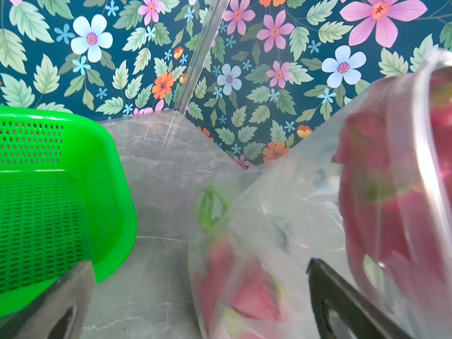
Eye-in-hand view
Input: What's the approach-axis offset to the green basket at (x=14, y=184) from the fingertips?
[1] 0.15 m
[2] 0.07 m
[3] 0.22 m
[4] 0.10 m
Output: 3
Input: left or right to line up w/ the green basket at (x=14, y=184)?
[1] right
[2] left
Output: 2
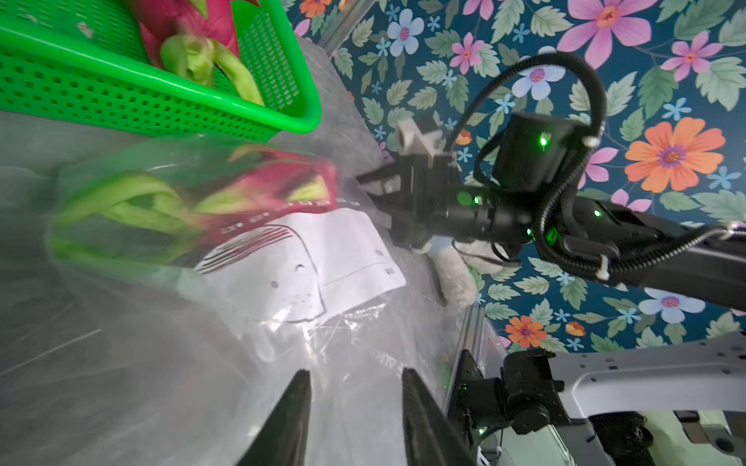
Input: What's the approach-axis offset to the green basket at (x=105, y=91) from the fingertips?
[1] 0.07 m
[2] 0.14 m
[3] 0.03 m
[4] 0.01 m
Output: 2
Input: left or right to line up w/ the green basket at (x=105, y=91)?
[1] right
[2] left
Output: 2
